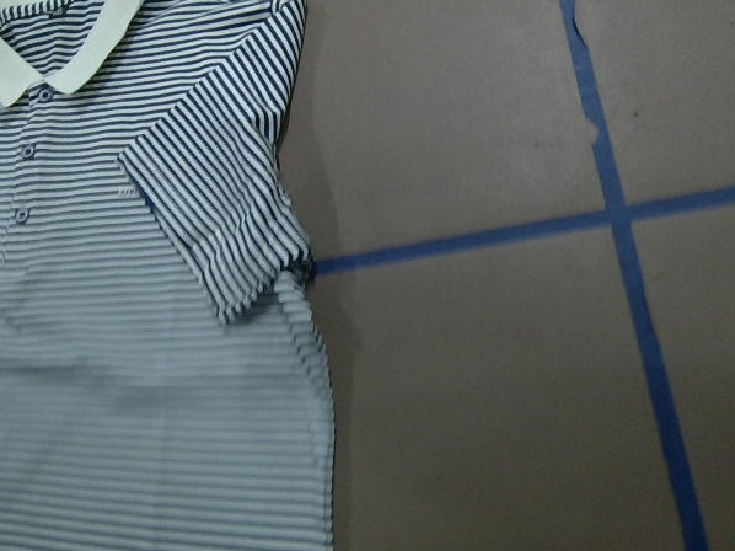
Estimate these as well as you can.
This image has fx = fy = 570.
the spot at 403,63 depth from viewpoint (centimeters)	36
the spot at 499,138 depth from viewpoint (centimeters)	33
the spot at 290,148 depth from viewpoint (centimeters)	37
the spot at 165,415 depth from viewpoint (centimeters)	34
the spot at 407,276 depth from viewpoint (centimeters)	33
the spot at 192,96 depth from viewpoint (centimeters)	40
